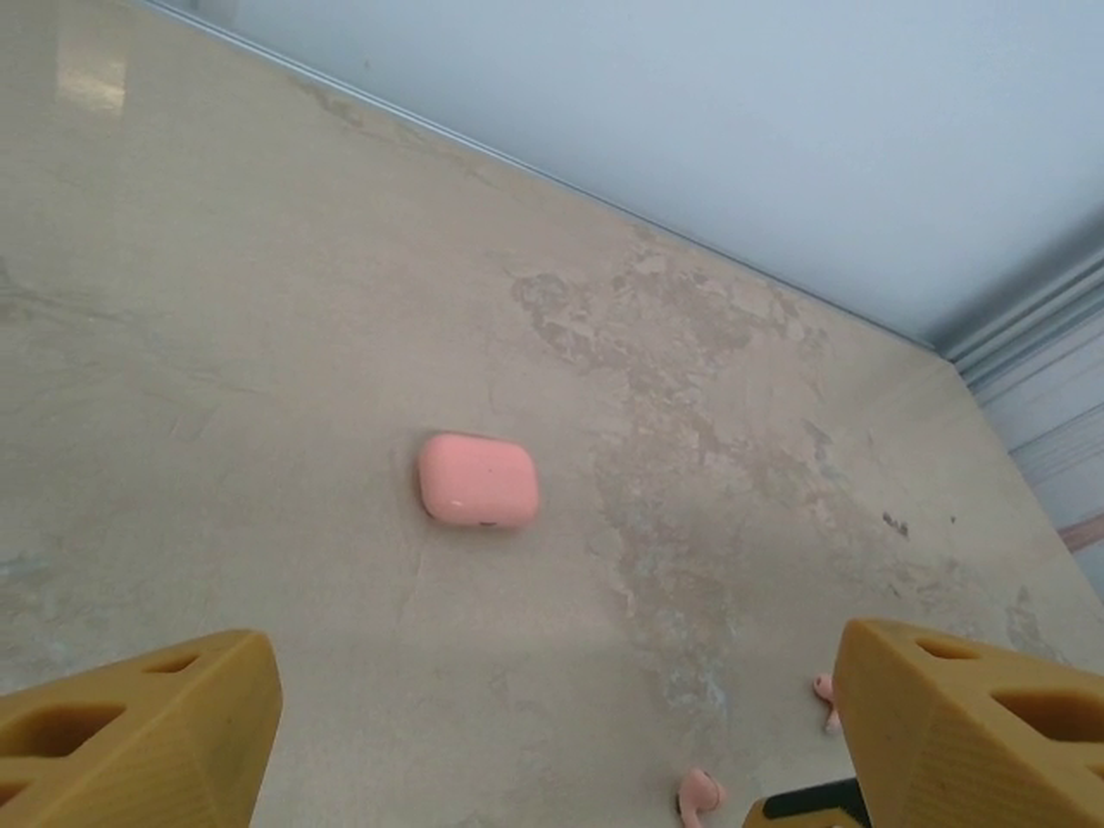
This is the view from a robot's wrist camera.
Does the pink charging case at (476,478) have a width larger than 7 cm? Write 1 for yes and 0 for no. 0
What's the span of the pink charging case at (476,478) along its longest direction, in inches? 2.3 in
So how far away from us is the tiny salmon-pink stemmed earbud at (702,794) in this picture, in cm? 29.3 cm
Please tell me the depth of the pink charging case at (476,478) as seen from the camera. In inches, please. 12.3 in
